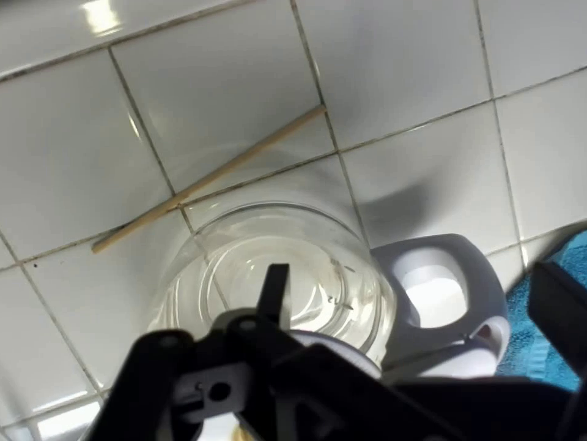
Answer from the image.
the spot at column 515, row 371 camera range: 356 mm
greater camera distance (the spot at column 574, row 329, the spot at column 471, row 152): the spot at column 471, row 152
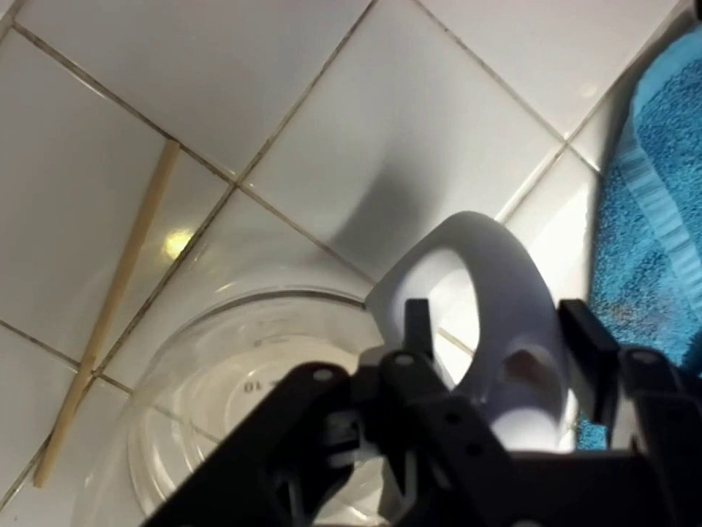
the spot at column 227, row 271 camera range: 257 mm
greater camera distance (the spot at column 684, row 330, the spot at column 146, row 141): the spot at column 684, row 330
